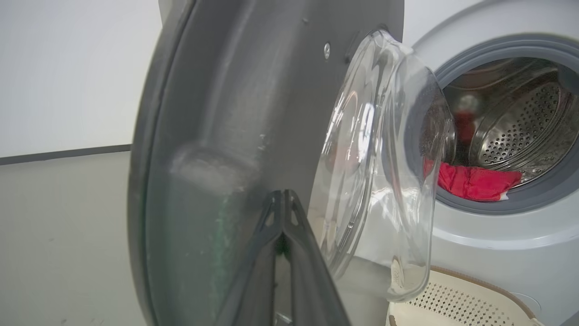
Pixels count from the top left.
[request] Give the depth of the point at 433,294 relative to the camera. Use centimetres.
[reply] 57.0 centimetres
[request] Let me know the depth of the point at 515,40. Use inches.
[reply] 13.2 inches
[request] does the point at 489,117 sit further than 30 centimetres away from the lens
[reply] Yes
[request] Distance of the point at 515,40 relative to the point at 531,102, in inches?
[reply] 16.8 inches
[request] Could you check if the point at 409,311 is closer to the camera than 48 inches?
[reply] Yes
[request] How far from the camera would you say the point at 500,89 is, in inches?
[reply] 24.3 inches
